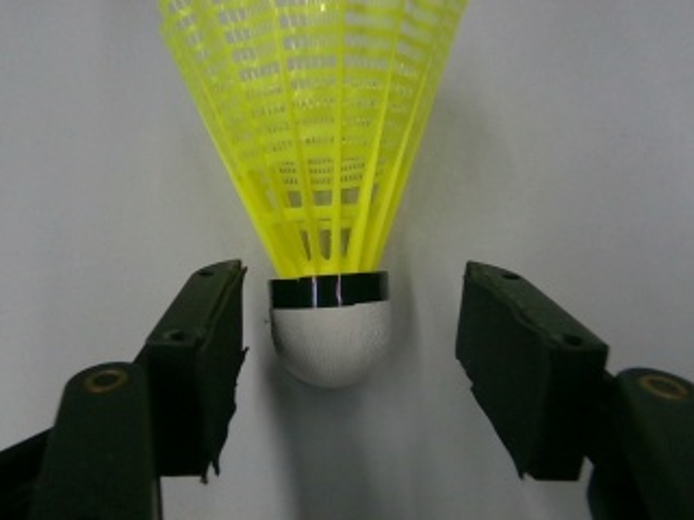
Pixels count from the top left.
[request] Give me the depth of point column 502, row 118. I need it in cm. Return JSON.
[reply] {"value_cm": 13.1}
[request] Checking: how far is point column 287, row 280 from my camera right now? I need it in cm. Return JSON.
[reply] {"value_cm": 8.9}
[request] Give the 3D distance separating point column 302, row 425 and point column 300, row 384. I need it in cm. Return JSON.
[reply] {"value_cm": 0.9}
